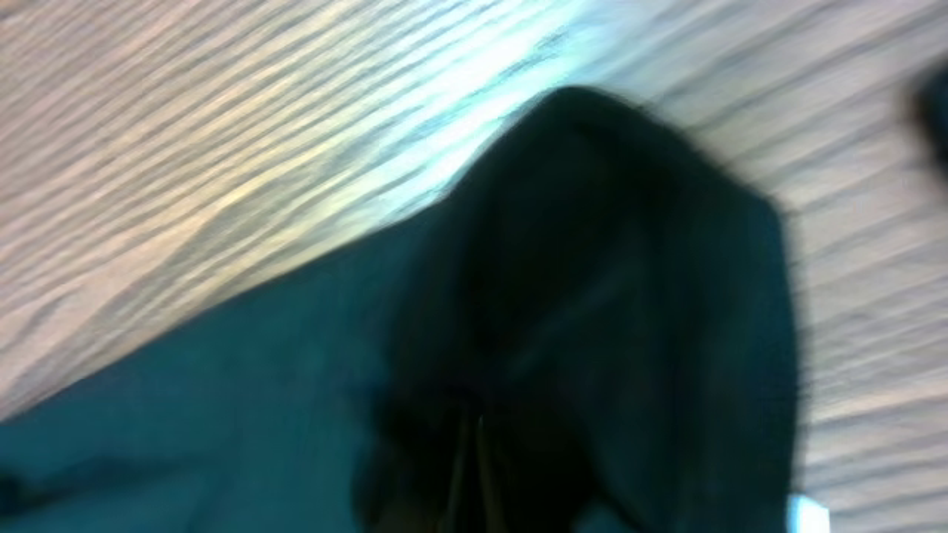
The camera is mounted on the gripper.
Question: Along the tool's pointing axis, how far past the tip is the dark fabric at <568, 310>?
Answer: 4.6 centimeters

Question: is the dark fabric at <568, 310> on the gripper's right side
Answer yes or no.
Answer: Yes

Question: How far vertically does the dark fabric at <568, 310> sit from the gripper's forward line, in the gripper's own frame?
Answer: 0.3 centimeters up

